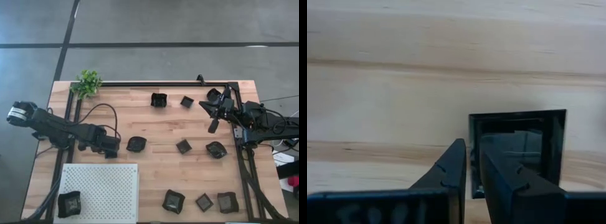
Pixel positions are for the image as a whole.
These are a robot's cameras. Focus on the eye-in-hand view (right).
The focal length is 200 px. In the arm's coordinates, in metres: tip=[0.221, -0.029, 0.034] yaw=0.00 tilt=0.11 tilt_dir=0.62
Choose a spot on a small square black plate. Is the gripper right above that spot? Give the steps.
Small square black plate: pixel (529, 146)
Where the gripper would land: (468, 132)
Offset right in the picture ≈ 0.041 m
Offset up in the picture ≈ -0.010 m
Picture right, in the arm's axes = (cos(yaw), sin(yaw)) = (cos(0.00), sin(0.00)) = (1.000, 0.000)
Picture up, in the arm's axes = (-sin(yaw), cos(yaw)) = (0.000, 1.000)
Move = offset right × picture right + offset up × picture up = 0.041 × (1.000, 0.000) + (-0.010) × (0.000, 1.000) = (0.041, -0.010) m
Target = tip + move = (0.221, -0.029) + (0.041, -0.010) = (0.262, -0.039) m
Distance to move = √(0.041² + (-0.010)²) = 0.042 m
Lined up (within 0.02 m)? 0.042 ≥ 0.02, so no
